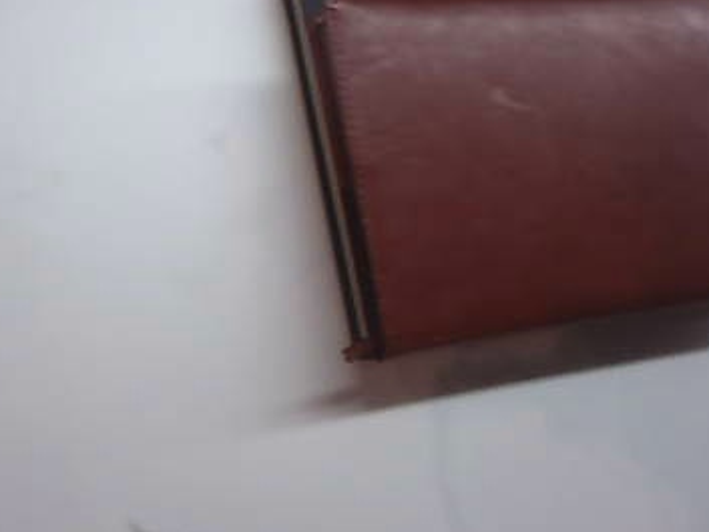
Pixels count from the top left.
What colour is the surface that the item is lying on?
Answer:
The surface is white or very pale grey.
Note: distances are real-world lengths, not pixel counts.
Tell me the distance between pixel <19, 478> and pixel <49, 201>.
Answer:
Somewhere around 10.6 cm.
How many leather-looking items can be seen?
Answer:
Just one
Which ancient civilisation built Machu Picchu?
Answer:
The Inca
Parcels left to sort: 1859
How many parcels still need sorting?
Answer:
1859 parcels
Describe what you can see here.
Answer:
A flat, reddish-brown item with a leather-like cover, possibly a book or folder, lies on a plain white surface. Only part of it is in view, at the upper right, and it casts a dark shadow below. The picture is a bit blurry.
Next, the distance between pixel <597, 310> and the red book at <565, 161>.
Answer:
Close to 6.4 cm.
Estimate the distance between the camera and the red book at <565, 161>.
Answer:
About 38.6 cm from the camera.
